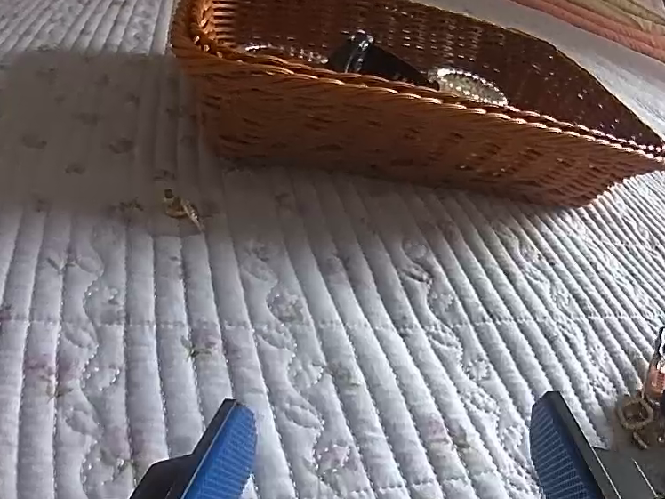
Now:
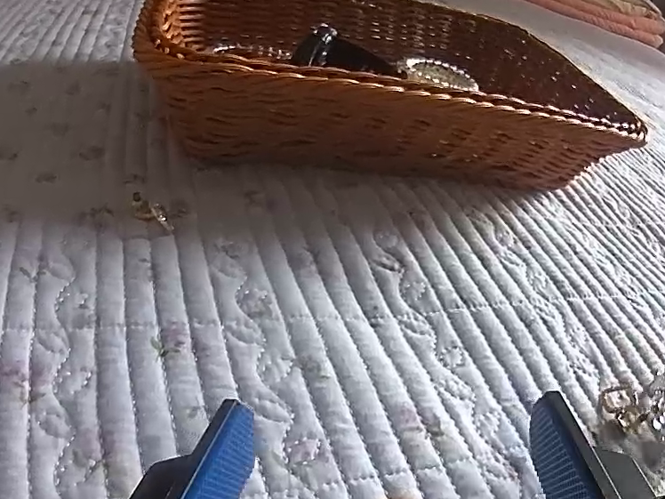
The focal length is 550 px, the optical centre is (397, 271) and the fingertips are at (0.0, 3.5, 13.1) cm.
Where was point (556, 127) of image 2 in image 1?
[584, 147]
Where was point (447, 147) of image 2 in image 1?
[477, 160]
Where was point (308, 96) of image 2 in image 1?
[346, 103]
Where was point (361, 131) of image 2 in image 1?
[395, 140]
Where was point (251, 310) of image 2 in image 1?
[282, 314]
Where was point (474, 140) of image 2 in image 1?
[504, 154]
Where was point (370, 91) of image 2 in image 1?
[408, 101]
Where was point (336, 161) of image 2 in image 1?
[369, 168]
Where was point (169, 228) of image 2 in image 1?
[200, 226]
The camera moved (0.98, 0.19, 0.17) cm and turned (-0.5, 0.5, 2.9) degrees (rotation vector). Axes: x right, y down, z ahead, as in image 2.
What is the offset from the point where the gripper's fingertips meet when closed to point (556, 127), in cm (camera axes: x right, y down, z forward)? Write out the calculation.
In image 1: (584, 147)
Lens distortion: too large to triangulate
Depth ≈ 26.2 cm
Right of the camera ≈ 8.0 cm
Down from the camera ≈ -7.2 cm
Offset = (right, down, depth) − fingertips = (8.0, -7.2, 26.2) − (0.0, 3.5, 13.1) = (8.0, -10.7, 13.1) cm
Between the fingers? no
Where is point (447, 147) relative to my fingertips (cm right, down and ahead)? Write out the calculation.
In image 1: (477, 160)
Lens distortion: small
With the camera's turn undone = (477, 160) rotated by (0.5, -0.5, -2.9) degrees = (466, 151)
Disparity in x = 466 − 447 = 19 px
Pixels from centre = 466 − 397 = 69 px
Depth = (focal length × move right − pixels from centre × move ahead) ÷ disparity = (550 × 0.98 − 69 × 0.17) ÷ 19 = (539 − 11.73) ÷ 19 = 527.27 ÷ 19 = 27.8 cm
Right of the camera ≈ 2.6 cm
Down from the camera ≈ -6.4 cm
Offset = (right, down, depth) − fingertips = (2.6, -6.4, 27.8) − (0.0, 3.5, 13.1) = (2.6, -9.9, 14.7) cm
Between the fingers? no
